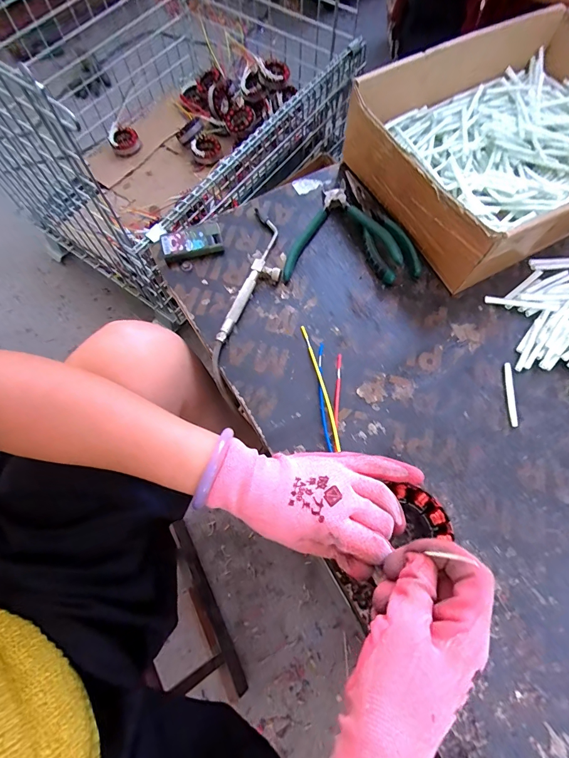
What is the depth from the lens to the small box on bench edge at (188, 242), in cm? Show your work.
Edges: (161, 248), (221, 236)
Physical size across the line of sight ~ 7.0 cm
Apparent size = sqrt((221 - 161)**2 + (248 - 236)**2) = 61 px
Focal length ~ 370 px
Depth = focal length * physical size / apparent size = 370 * 7.0 / 61 = 42.5 cm
